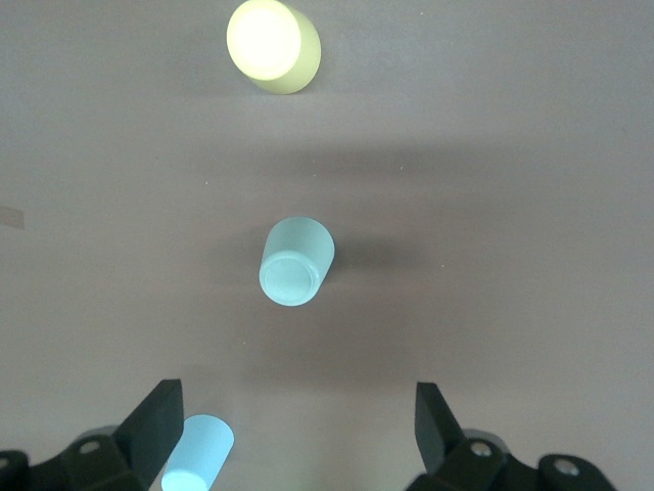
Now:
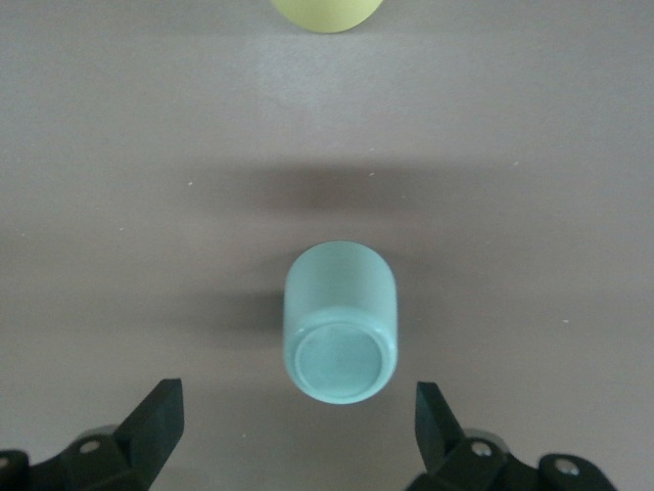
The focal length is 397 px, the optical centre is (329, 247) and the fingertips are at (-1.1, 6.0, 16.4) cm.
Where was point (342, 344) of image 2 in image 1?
[289, 271]
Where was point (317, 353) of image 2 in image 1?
[275, 275]
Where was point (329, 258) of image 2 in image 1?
[291, 225]
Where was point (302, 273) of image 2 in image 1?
[275, 232]
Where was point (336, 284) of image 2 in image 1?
[291, 240]
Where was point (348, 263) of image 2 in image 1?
[301, 230]
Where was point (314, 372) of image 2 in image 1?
[274, 286]
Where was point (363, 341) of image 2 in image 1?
[300, 269]
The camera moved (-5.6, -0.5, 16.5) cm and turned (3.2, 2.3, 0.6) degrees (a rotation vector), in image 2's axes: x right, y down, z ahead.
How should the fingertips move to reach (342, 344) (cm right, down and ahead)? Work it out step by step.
In image 1: (289, 271)
Lens distortion: small
With the camera's turn undone = (289, 271) rotated by (-3.2, -2.3, -0.6) degrees = (273, 294)
Disparity in x = 273 − 342 = -69 px
Pixels from centre = 273 − 329 = -56 px
Depth = (focal length × move right − pixels from centre × move ahead) / disparity = (397 × (-5.6) − (-56) × 16.5) / (-69) = (-2223.2 − (-924)) / (-69) = -1299.2 / (-69) = 18.8 cm
Right of the camera = (x − centre x) × depth / focal length = (342 − 329) × 18.8 / 397 = 0.6 cm
Down from the camera = (y − centre y) × depth / focal length = (344 − 247) × 18.8 / 397 = 4.6 cm
Offset = (right, down, depth) − fingertips = (0.6, 4.6, 18.8) − (-1.1, 6.0, 16.4) = (1.7, -1.4, 2.4) cm
Would closing now pinch that exact spot? no
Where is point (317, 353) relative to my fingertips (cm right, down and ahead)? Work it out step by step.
In image 1: (275, 275)
Lens distortion: small
With the camera's turn undone = (275, 275) rotated by (-3.2, -2.3, -0.6) degrees = (259, 298)
Disparity in x = 259 − 317 = -58 px
Pixels from centre = 259 − 329 = -70 px
Depth = (focal length × move right − pixels from centre × move ahead) / disparity = (397 × (-5.6) − (-70) × 16.5) / (-58) = (-2223.2 − (-1155)) / (-58) = -1068.2 / (-58) = 18.4 cm
Right of the camera = (x − centre x) × depth / focal length = (317 − 329) × 18.4 / 397 = -0.6 cm
Down from the camera = (y − centre y) × depth / focal length = (353 − 247) × 18.4 / 397 = 4.9 cm
Offset = (right, down, depth) − fingertips = (-0.6, 4.9, 18.4) − (-1.1, 6.0, 16.4) = (0.5, -1.1, 2.0) cm
Would closing now pinch that exact spot? no
